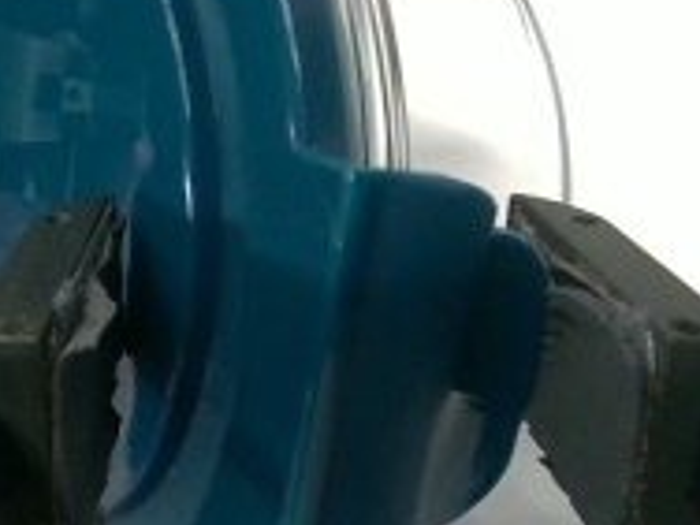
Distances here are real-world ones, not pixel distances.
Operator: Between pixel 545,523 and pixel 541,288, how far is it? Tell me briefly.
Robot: 0.289 m
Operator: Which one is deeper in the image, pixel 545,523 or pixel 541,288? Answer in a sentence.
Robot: Pixel 545,523 is more distant.
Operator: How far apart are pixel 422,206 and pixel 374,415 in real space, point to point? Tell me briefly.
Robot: Looks like 0.019 m.
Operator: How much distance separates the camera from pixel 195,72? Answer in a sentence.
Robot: I'd say 0.083 m.
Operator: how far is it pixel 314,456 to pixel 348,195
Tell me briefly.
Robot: About 0.024 m.
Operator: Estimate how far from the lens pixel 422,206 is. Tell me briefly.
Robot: Maybe 0.069 m.
